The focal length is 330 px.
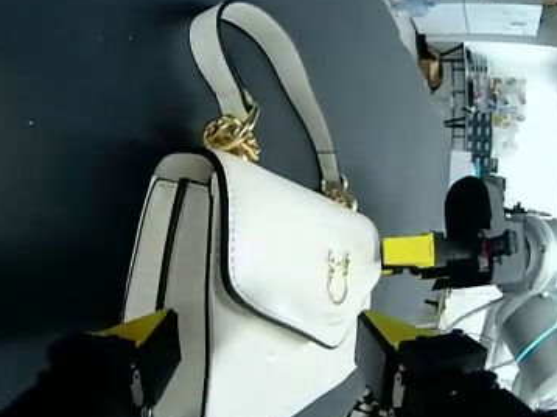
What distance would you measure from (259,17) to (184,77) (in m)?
0.062

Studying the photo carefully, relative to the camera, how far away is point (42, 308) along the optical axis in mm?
105

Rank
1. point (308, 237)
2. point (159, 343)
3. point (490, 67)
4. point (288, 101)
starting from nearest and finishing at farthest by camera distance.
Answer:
point (159, 343) → point (308, 237) → point (288, 101) → point (490, 67)

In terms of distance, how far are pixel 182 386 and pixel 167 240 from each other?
6.3 centimetres

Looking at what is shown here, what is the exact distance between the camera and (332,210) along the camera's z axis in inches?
8.07

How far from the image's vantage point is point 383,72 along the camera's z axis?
1.415ft

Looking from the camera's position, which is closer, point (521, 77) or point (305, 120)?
point (305, 120)

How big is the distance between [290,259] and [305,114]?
136 millimetres

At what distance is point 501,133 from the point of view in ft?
14.704

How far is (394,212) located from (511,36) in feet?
16.540

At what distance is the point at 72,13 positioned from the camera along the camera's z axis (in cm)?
9.9

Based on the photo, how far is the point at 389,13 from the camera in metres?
0.461

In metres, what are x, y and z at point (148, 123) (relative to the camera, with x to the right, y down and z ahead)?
(-0.061, -0.040, 0.143)

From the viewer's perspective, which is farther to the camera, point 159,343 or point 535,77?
point 535,77

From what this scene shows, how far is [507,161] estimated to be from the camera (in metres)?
4.479

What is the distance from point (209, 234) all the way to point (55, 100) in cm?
8.3

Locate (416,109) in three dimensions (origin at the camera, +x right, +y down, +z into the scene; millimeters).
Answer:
(297, -210, 642)

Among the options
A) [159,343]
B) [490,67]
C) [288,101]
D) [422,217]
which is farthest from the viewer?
[490,67]

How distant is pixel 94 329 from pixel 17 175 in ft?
0.250

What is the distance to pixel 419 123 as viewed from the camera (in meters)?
0.680

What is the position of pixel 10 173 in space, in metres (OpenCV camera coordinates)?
(-0.098, -0.012, 0.091)

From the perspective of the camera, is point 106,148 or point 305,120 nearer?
point 106,148

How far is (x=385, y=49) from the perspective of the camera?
438 mm
